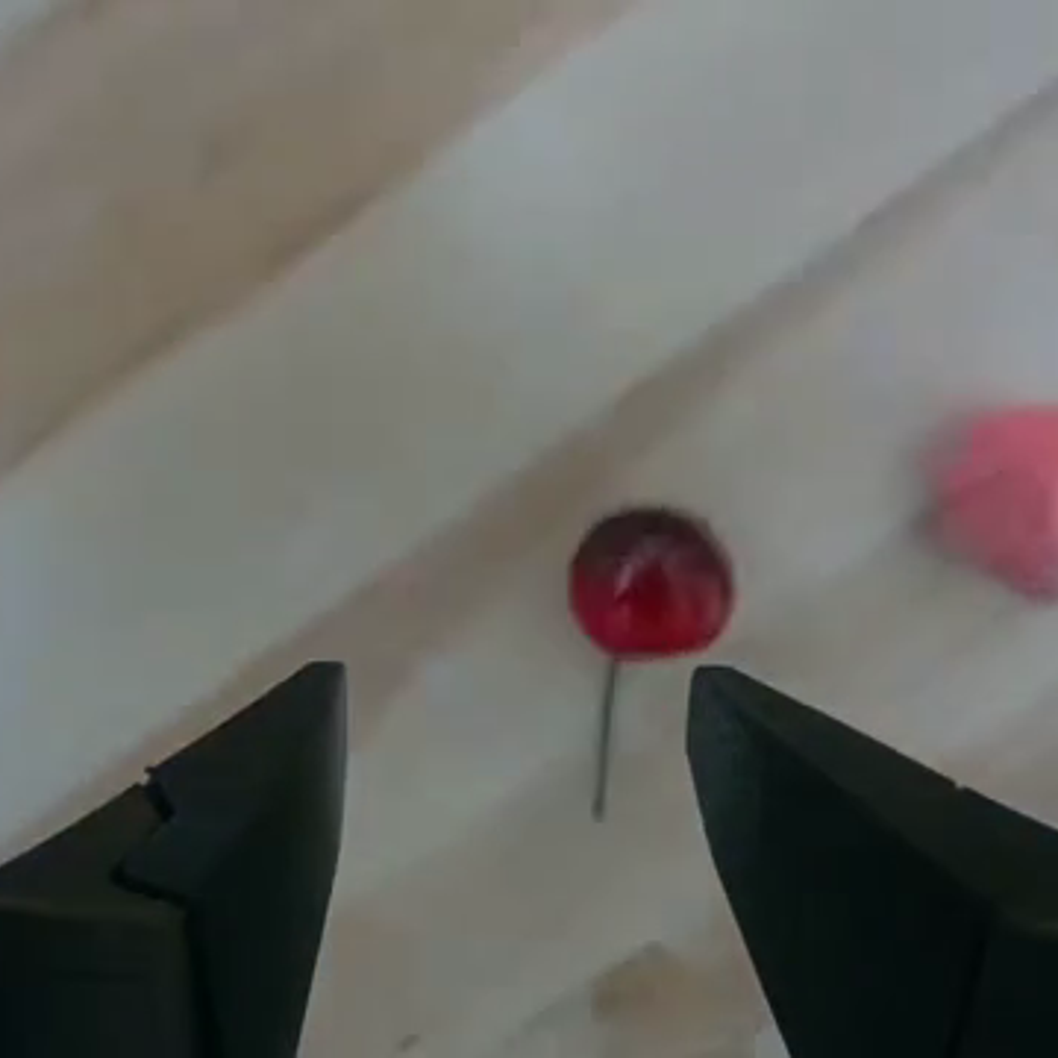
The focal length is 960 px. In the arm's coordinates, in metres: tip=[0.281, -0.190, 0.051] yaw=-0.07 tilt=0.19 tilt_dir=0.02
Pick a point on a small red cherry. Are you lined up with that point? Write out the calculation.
Small red cherry: at (650, 571)
Going straight down, the gripper lands at: (415, 514)
Gap right in the picture ≈ 0.041 m
Gap up in the picture ≈ -0.009 m
Picture right, in the arm's axes = (cos(yaw), sin(yaw)) = (cos(-0.07), sin(-0.07)) = (0.998, -0.070)
Picture up, in the arm's axes = (-sin(yaw), cos(yaw)) = (0.070, 0.998)
Move = gap right × picture right + gap up × picture up = 0.041 × (0.998, -0.070) + (-0.009) × (0.070, 0.998) = (0.040, -0.012) m
Target = tip + move = (0.281, -0.190) + (0.040, -0.012) = (0.321, -0.202) m
Length of the move = √(0.040² + (-0.012)²) = 0.042 m
Lined up (within 0.02 m)? 0.042 ≥ 0.02, so no
